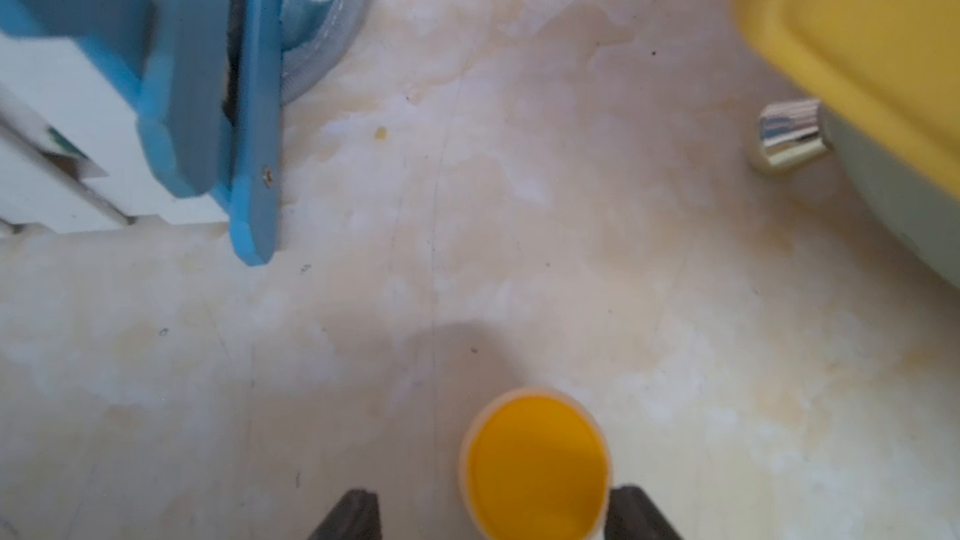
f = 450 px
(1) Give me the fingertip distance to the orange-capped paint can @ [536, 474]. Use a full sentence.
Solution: Distance from the claw tips to the orange-capped paint can @ [536, 474] is estimated at 1.3 cm.
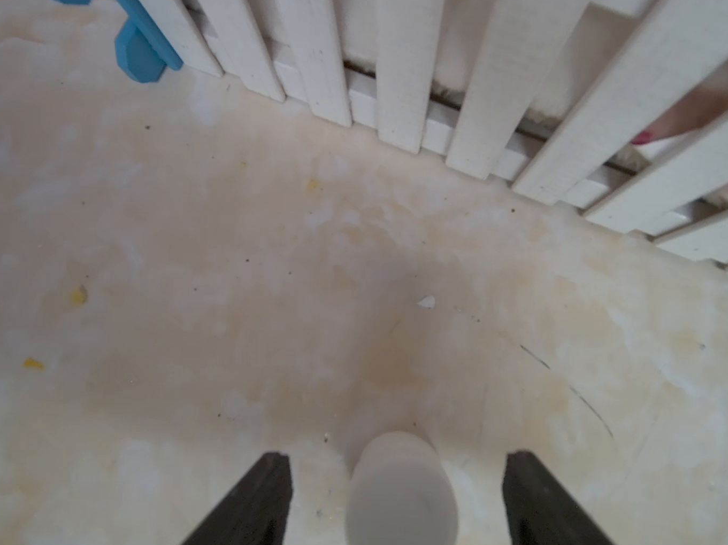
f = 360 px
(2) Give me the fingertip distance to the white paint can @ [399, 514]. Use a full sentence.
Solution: Distance from the claw tips to the white paint can @ [399, 514] is estimated at 2.0 cm.
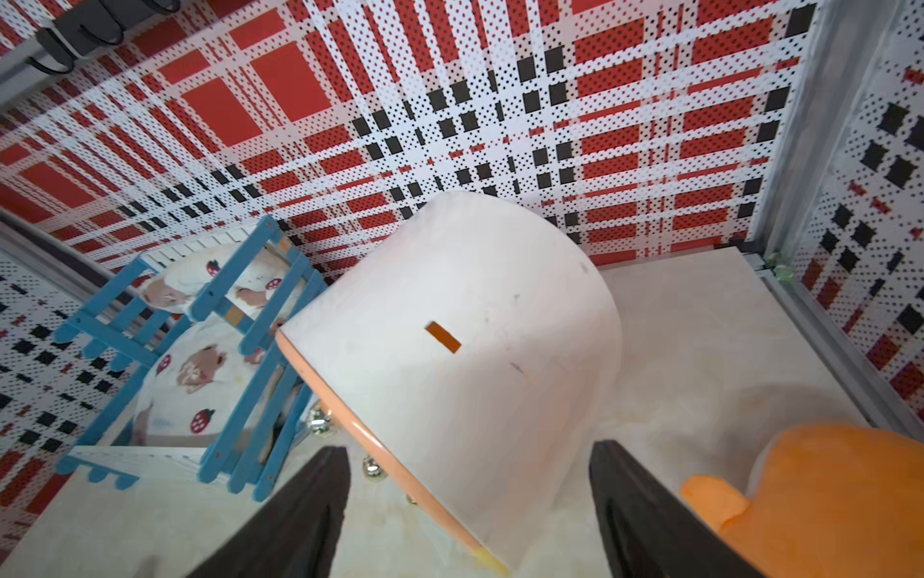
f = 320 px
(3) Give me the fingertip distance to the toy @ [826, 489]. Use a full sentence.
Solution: Distance from the claw tips to the toy @ [826, 489] is estimated at 26.2 cm.
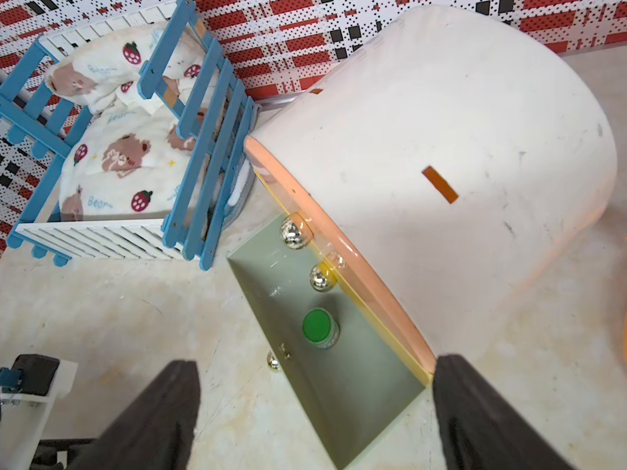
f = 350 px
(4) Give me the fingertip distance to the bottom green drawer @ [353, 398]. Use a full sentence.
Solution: Distance from the claw tips to the bottom green drawer @ [353, 398] is estimated at 30.8 cm.
